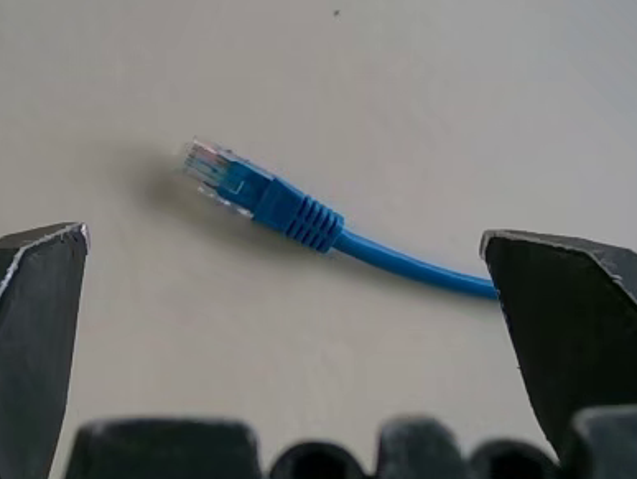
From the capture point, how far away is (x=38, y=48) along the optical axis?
0.15 metres

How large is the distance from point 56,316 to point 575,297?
65 millimetres

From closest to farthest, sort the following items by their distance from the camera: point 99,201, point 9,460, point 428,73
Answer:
point 9,460 → point 99,201 → point 428,73

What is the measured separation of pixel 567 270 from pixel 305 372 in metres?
0.08

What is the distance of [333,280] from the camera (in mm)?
159

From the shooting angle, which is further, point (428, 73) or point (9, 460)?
point (428, 73)

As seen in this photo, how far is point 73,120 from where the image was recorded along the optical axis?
5.77 inches

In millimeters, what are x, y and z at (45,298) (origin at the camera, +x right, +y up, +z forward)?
(-34, -7, 78)

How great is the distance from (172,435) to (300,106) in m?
0.12

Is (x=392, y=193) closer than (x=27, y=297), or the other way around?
(x=27, y=297)

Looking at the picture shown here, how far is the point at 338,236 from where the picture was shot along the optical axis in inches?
6.30

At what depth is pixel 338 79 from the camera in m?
0.17

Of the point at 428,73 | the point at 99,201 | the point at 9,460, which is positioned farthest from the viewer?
the point at 428,73

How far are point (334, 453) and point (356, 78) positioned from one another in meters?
0.13

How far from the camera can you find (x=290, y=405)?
147mm

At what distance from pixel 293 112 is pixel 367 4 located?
4.1cm

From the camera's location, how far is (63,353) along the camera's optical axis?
86 mm

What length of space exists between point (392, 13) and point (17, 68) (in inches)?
3.95

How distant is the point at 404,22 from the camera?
7.23 inches

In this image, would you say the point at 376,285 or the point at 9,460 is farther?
the point at 376,285

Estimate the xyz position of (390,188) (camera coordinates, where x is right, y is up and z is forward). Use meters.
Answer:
(0.018, 0.013, 0.169)

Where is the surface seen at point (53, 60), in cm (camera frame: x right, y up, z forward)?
(-6.3, 4.3, 14.9)

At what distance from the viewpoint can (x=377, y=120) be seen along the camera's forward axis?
6.81 inches
